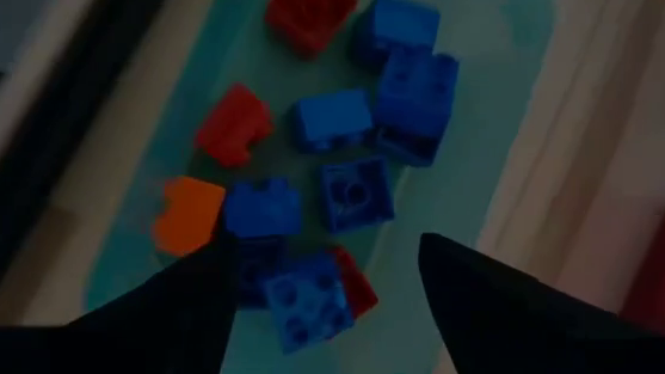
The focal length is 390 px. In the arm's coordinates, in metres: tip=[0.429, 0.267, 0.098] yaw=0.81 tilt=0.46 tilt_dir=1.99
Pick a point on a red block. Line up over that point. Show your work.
Red block: at (311, 8)
Going straight down, the gripper lands at: (290, 235)
Error right in the image: about 0.005 m
Error up in the image: about 0.105 m
Image right, in the arm's axes = (cos(yaw), sin(yaw)) = (cos(0.81), sin(0.81)) = (0.689, 0.724)
Image up, in the arm's axes = (-sin(yaw), cos(yaw)) = (-0.724, 0.689)
Move = error right * image right + error up * image up = 0.005 * (0.689, 0.724) + 0.105 * (-0.724, 0.689) = (-0.073, 0.076) m
Target = tip + move = (0.429, 0.267) + (-0.073, 0.076) = (0.356, 0.343) m
Distance to move = sqrt((-0.073)^2 + 0.076^2) = 0.105 m
Lined up to begin with (within 0.02 m)? 0.105 >= 0.02, so no
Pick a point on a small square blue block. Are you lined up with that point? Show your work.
Small square blue block: at (307, 302)
Going straight down, the gripper lands at: (290, 235)
Error right in the image: about 0.001 m
Error up in the image: about -0.024 m
Image right, in the arm's axes = (cos(yaw), sin(yaw)) = (cos(0.81), sin(0.81)) = (0.689, 0.724)
Image up, in the arm's axes = (-sin(yaw), cos(yaw)) = (-0.724, 0.689)
Move = error right * image right + error up * image up = 0.001 * (0.689, 0.724) + (-0.024) * (-0.724, 0.689) = (0.018, -0.016) m
Target = tip + move = (0.429, 0.267) + (0.018, -0.016) = (0.447, 0.251) m
Distance to move = sqrt(0.018^2 + (-0.016)^2) = 0.024 m
Lined up (within 0.02 m)? 0.024 >= 0.02, so no
